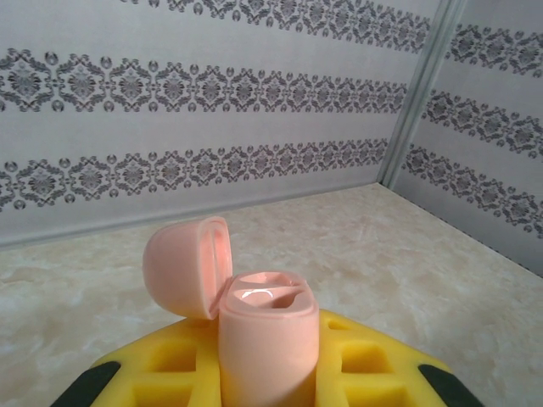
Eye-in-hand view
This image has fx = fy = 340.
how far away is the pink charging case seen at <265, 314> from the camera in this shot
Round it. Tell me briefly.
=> Somewhere near 6 cm.
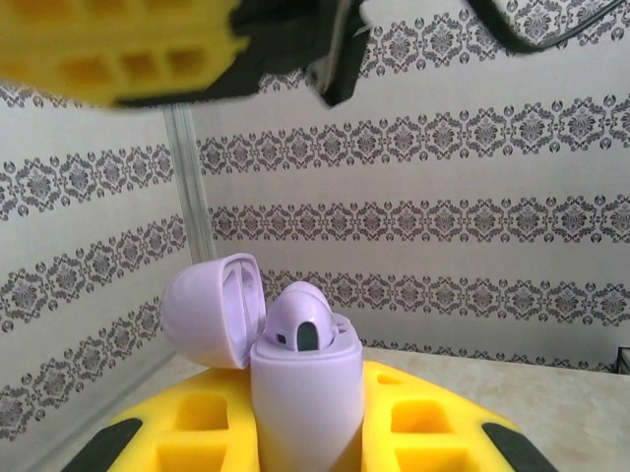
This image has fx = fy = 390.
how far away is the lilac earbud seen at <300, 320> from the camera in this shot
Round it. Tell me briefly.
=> Somewhere near 7 cm.
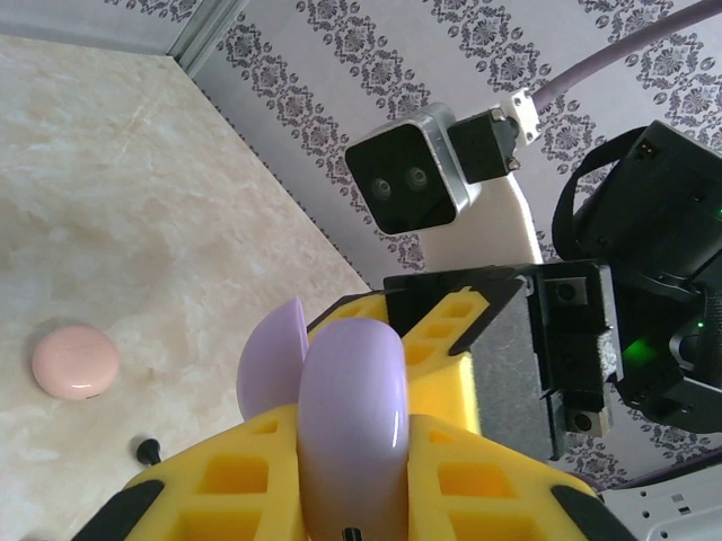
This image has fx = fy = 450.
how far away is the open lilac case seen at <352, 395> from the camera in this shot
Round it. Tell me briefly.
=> Somewhere near 7 cm.
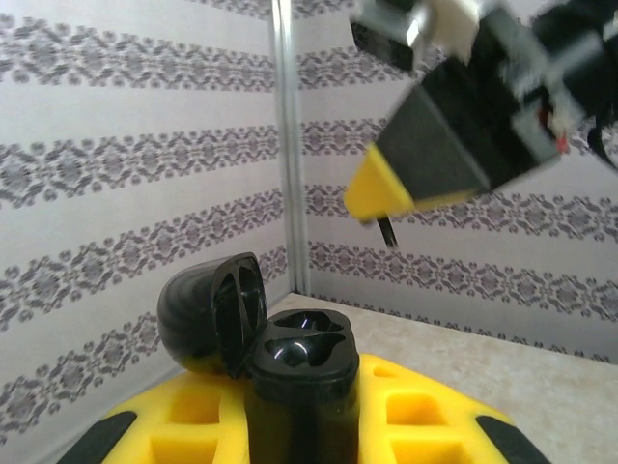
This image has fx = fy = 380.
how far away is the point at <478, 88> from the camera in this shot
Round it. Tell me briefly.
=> Somewhere near 17 cm.
